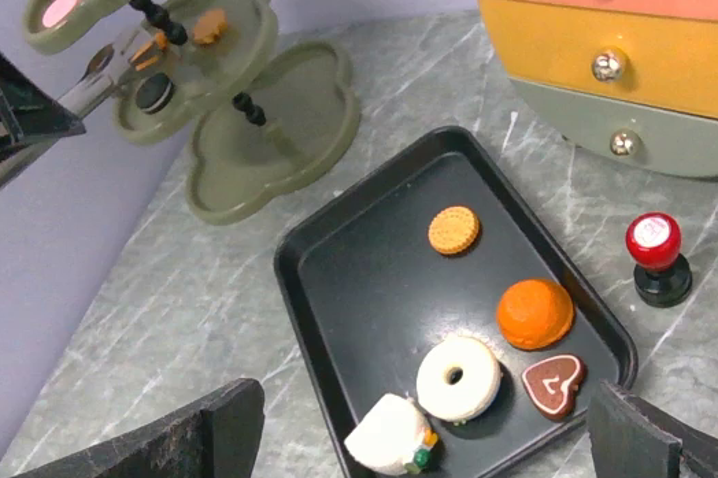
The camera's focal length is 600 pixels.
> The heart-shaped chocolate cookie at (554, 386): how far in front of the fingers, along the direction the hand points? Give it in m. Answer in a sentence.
Along where the gripper points, the separation between its tips and the heart-shaped chocolate cookie at (554, 386) is 0.167 metres.
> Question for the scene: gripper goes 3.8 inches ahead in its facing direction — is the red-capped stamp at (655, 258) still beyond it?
Yes.
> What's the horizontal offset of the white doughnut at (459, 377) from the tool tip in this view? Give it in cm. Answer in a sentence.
For the fingers to line up with the white doughnut at (459, 377), the hand should shift 1.6 centimetres right.
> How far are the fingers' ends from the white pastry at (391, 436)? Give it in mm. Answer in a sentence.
The gap between the jaw tips and the white pastry at (391, 436) is about 312 millimetres.
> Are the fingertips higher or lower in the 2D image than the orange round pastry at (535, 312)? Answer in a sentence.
The fingertips are lower in the 2D image.
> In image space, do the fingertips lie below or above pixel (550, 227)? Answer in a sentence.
The fingertips appear below pixel (550, 227) in the photo.
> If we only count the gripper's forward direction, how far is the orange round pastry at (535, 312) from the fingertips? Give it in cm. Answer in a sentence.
Measured along the approach axis, the fingertips are short of the orange round pastry at (535, 312) by 22.2 centimetres.
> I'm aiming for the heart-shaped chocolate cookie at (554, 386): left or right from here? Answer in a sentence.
Measured against the claw, the heart-shaped chocolate cookie at (554, 386) lies right.
